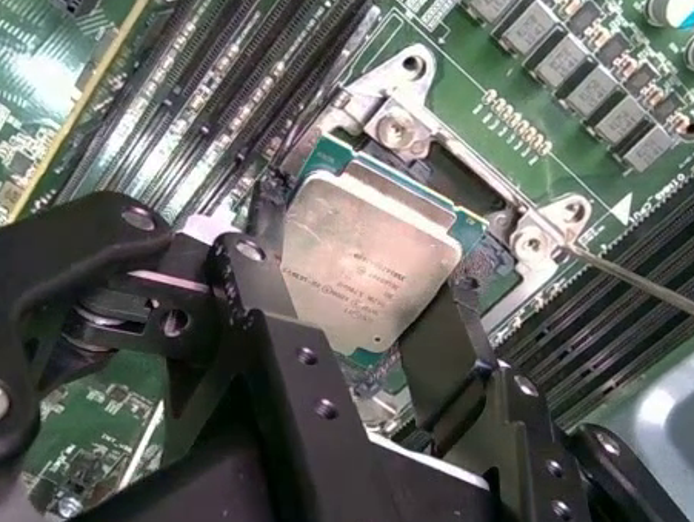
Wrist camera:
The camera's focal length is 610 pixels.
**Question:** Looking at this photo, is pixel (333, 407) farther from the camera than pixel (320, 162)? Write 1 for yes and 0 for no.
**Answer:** 0

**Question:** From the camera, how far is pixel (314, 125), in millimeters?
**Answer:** 146 mm, roughly.

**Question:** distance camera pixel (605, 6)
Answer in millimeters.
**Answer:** That's 138 mm.

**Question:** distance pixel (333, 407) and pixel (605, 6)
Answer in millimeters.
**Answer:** approx 112 mm

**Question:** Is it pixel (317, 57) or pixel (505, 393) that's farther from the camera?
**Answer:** My answer is pixel (317, 57).

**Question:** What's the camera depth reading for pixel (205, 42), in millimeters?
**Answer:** Its depth is about 136 mm.

